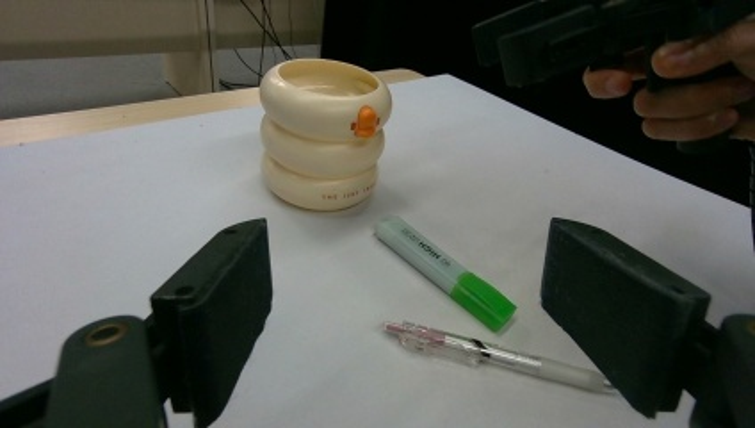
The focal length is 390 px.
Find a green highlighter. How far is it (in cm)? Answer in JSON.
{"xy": [476, 295], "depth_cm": 26.2}
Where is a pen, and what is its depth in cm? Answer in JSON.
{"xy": [422, 339], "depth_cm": 24.1}
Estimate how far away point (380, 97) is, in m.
0.289
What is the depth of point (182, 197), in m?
0.310
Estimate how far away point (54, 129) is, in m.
0.390
